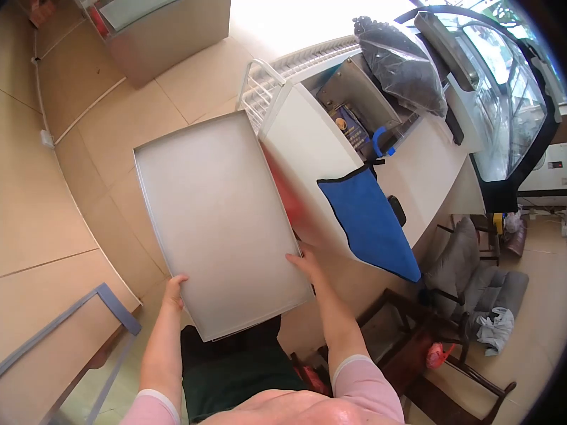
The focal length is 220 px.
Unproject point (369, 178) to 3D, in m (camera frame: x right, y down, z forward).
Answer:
(0.143, -0.057, 0.335)

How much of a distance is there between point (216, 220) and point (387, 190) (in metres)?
0.434

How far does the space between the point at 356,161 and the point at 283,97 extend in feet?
0.563

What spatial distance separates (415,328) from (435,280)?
0.302m

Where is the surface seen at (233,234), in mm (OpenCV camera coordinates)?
(-134, 60, 577)

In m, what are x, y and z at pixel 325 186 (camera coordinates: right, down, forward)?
(0.090, -0.055, 0.455)

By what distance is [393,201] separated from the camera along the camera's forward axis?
433 mm

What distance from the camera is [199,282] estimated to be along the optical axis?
53.4cm

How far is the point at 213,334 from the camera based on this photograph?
52.4cm

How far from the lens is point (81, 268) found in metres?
0.858

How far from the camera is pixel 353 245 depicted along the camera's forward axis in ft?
1.709

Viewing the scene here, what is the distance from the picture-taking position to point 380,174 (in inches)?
16.92

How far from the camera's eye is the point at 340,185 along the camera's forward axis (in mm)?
402

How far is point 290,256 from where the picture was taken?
0.613m

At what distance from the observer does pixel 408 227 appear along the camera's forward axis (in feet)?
1.508

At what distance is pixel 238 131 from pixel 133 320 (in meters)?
0.999

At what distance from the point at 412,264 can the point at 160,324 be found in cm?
55.3
